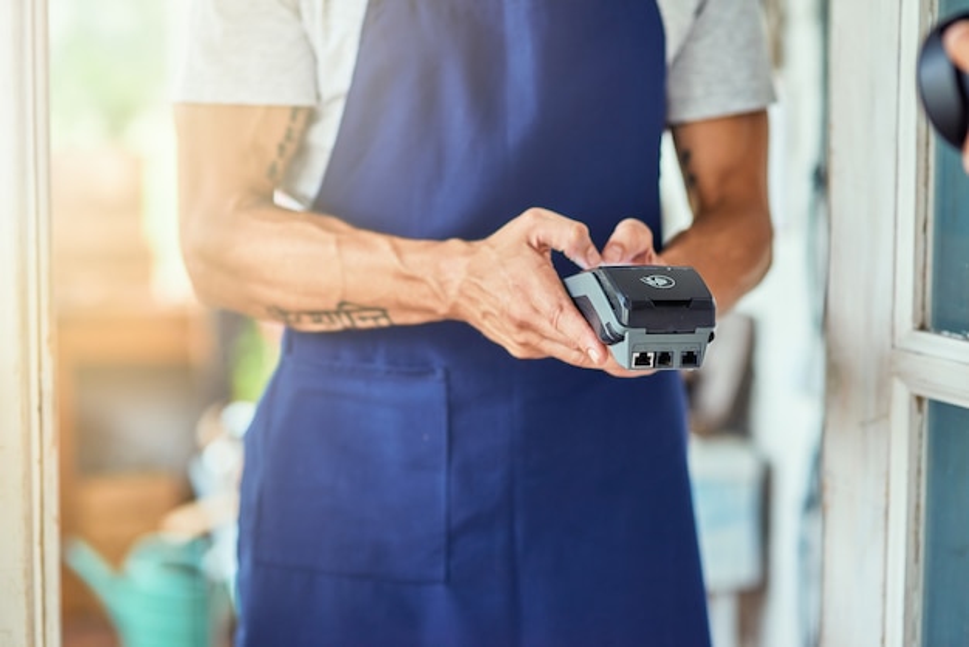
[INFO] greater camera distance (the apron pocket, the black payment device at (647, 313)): apron pocket
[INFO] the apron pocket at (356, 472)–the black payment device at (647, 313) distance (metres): 0.3
